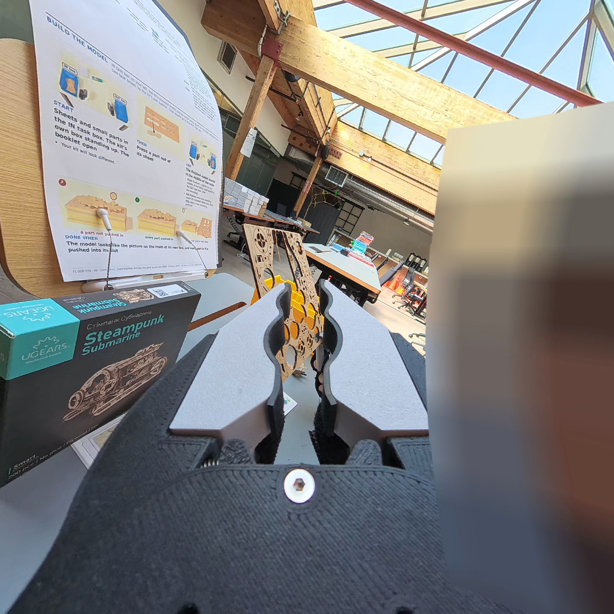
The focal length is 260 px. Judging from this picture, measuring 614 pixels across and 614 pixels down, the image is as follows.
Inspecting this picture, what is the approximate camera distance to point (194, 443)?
6.2cm

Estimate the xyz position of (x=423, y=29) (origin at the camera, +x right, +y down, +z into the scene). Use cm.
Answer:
(153.8, -367.6, 340.9)

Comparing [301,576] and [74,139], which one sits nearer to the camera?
[301,576]

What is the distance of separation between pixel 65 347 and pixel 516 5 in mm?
6882

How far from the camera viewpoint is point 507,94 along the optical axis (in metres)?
4.239

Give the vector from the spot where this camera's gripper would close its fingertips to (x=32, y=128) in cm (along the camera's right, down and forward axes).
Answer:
(-24.9, -14.8, 8.1)

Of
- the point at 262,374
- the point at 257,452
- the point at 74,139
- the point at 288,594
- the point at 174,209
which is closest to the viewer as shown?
the point at 288,594

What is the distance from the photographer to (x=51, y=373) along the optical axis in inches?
8.24

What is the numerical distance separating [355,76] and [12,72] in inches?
192.75

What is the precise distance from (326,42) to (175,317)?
17.115ft

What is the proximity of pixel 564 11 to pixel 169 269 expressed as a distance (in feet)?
22.594

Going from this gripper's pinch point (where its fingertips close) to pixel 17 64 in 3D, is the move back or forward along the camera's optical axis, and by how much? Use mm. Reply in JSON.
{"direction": "forward", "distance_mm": 65}

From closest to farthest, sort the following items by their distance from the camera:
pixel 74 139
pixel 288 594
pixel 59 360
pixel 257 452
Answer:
1. pixel 288 594
2. pixel 59 360
3. pixel 74 139
4. pixel 257 452

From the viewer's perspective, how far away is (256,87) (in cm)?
412.9

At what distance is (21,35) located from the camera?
28.2cm

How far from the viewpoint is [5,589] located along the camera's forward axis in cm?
18.6

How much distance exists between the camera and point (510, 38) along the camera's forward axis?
4.114 metres

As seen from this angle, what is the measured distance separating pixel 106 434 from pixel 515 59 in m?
6.737

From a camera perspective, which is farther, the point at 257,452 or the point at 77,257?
the point at 257,452

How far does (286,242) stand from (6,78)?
28.3 cm

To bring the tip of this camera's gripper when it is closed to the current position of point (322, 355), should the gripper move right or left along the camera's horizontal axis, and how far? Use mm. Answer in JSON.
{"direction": "right", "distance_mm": 28}

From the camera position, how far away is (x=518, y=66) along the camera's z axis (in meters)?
3.278

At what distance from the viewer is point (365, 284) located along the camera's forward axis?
1903 mm

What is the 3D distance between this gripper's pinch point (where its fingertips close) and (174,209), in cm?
36.0

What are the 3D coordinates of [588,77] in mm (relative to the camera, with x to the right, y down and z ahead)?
(4384, -3573, 4006)

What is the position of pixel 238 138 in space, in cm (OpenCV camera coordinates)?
(-116.0, -285.2, 435.6)

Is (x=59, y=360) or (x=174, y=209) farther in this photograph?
(x=174, y=209)
